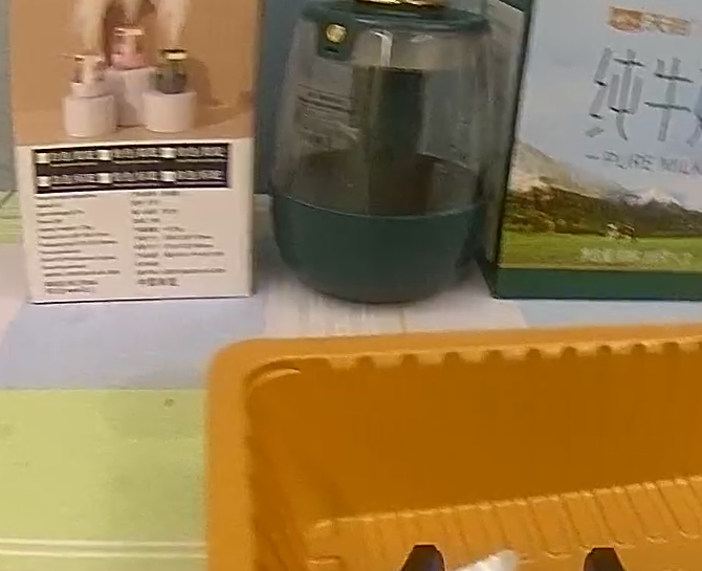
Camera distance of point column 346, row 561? 27.1 cm.
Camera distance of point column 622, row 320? 44.4 cm.
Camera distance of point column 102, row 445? 32.8 cm.
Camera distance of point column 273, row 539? 22.9 cm.
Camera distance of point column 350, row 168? 40.9 cm.
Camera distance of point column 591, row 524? 28.5 cm.
